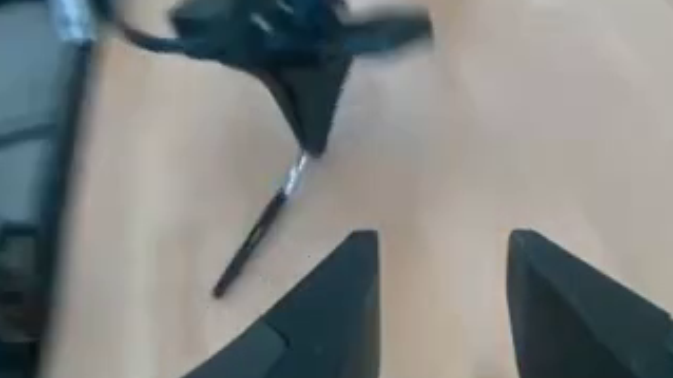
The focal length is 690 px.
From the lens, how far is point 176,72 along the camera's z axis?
0.622 meters

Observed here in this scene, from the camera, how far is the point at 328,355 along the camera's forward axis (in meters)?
0.067

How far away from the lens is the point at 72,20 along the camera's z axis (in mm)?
696

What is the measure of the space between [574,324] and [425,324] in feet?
1.052

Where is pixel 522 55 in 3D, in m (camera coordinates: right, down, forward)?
(0.146, -0.104, 0.527)

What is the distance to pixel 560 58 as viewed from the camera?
1.687 feet

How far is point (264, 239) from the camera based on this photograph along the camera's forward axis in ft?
1.517

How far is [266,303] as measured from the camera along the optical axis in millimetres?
427

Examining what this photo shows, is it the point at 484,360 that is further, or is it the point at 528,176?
the point at 528,176

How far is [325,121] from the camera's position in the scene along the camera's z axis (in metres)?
0.452

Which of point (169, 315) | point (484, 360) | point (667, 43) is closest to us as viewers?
point (484, 360)

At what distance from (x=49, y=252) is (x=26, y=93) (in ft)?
0.805

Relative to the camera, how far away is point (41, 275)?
474 millimetres

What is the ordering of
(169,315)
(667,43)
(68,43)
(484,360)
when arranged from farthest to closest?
(68,43), (667,43), (169,315), (484,360)

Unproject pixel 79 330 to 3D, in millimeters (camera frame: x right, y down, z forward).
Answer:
(-160, 88, 450)

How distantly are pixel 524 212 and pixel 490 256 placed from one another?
0.129 ft

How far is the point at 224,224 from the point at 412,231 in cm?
13.1

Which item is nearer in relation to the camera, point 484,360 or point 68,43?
point 484,360

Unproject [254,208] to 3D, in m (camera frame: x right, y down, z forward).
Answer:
(-0.056, 0.013, 0.484)

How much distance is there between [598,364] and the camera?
71 millimetres

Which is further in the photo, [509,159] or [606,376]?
[509,159]

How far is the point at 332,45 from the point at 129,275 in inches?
8.09

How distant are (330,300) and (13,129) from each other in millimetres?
668
